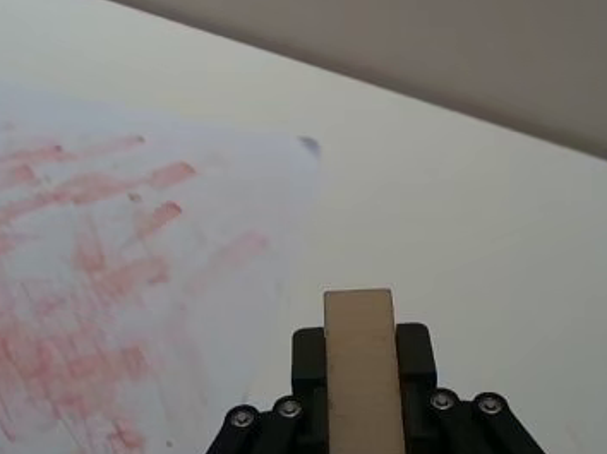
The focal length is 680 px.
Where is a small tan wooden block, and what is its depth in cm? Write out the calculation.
Pixel: (362, 353)
Edge pixels: (328, 389), (399, 386)
Size in pixels = sqrt((399 - 328)^2 + (389 - 386)^2) = 71 px
Physical size: about 1.6 cm
Distance = focal length * physical size / size in pixels = 680 * 1.6 / 71 = 15.3 cm
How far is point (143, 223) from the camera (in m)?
0.292
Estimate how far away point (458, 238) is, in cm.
31.1
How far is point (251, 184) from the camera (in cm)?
31.5
